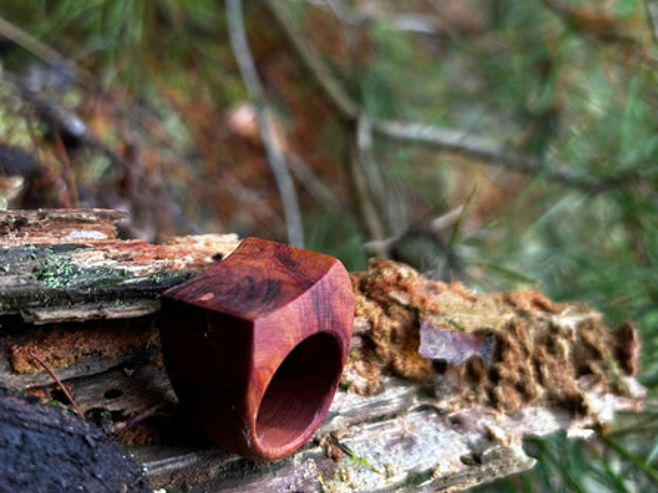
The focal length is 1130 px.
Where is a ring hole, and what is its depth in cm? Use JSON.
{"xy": [300, 393], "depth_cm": 17.2}
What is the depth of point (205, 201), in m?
0.302
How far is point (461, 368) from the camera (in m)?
0.190
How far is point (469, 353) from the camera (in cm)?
18.7
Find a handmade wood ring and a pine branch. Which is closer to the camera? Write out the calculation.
Handmade wood ring: at (258, 344), depth ~ 15.2 cm
Pine branch: at (261, 104), depth ~ 29.6 cm
Compare the depths: 15.2 < 29.6
Closer to the camera: handmade wood ring
